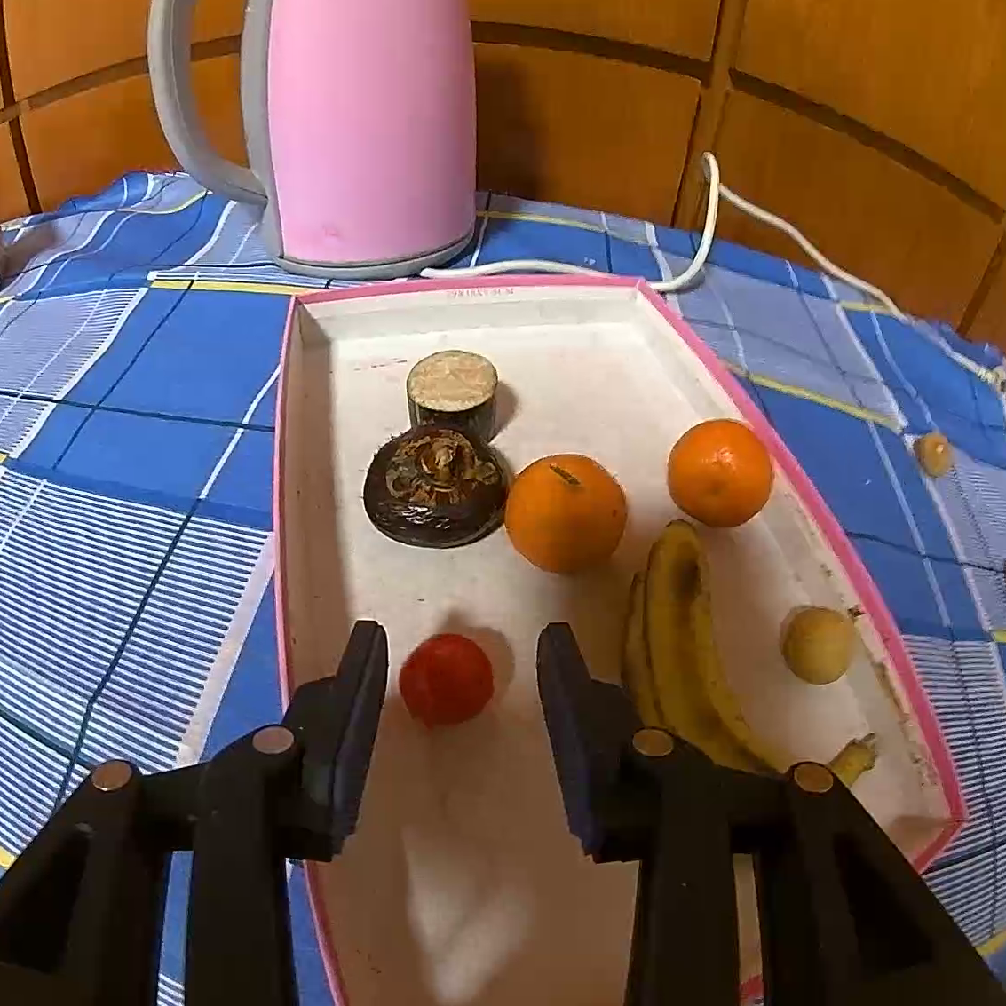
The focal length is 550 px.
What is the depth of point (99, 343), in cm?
27.5
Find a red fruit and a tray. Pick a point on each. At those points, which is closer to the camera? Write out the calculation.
Red fruit: pixel (446, 681), depth ≈ 13.6 cm
Tray: pixel (461, 906), depth ≈ 11.5 cm
Comparison: 11.5 < 13.6
Answer: tray
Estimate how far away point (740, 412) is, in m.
0.212
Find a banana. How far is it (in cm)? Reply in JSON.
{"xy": [697, 705], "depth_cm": 12.7}
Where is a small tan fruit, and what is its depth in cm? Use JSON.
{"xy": [820, 637], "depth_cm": 14.8}
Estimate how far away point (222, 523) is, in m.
0.196
